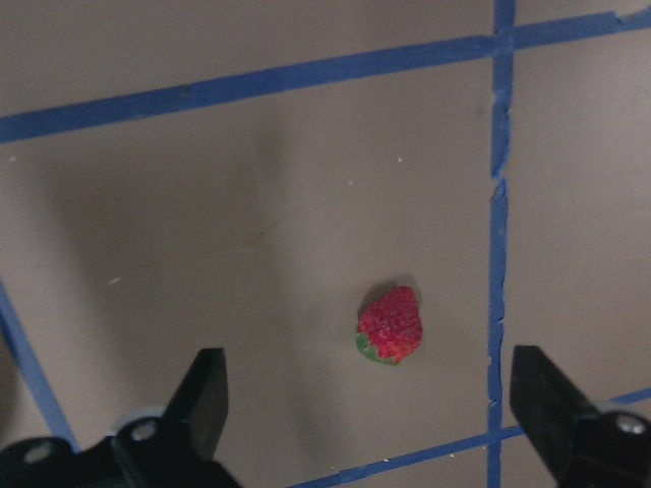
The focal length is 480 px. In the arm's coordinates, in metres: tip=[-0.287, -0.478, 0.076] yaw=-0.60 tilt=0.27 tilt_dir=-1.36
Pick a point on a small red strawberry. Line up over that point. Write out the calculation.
Small red strawberry: pixel (390, 327)
Spot straight below the gripper: (327, 258)
Offset right in the picture ≈ 0.026 m
Offset up in the picture ≈ -0.029 m
Picture right, in the arm's axes = (cos(yaw), sin(yaw)) = (cos(-0.60), sin(-0.60)) = (0.825, -0.565)
Picture up, in the arm's axes = (-sin(yaw), cos(yaw)) = (0.565, 0.825)
Move = offset right · picture right + offset up · picture up = 0.026 · (0.825, -0.565) + (-0.029) · (0.565, 0.825) = (0.005, -0.039) m
Goal = tip + move = (-0.287, -0.478) + (0.005, -0.039) = (-0.282, -0.517) m
Length of the move = √(0.005² + (-0.039)²) = 0.039 m
Already lined up (within 0.02 m)? 0.039 ≥ 0.02, so no
